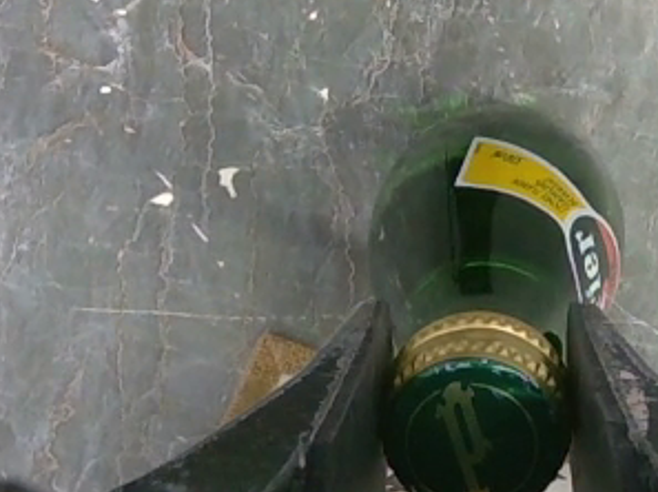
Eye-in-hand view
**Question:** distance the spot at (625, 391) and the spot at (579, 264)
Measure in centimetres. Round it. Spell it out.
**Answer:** Eight centimetres.

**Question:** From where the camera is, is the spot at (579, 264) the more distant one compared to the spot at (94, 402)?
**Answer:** No.

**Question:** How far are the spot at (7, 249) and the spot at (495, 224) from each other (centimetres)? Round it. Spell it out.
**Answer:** Twenty-two centimetres.

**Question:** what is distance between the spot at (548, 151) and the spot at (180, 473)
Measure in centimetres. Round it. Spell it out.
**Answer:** Fourteen centimetres.

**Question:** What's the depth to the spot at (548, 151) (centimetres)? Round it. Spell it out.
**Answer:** Twenty centimetres.

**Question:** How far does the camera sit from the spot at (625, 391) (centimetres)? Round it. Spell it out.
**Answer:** Ten centimetres.

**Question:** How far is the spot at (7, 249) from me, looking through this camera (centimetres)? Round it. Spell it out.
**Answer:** Thirty-four centimetres.

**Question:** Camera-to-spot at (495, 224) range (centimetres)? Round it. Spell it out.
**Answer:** Seventeen centimetres.

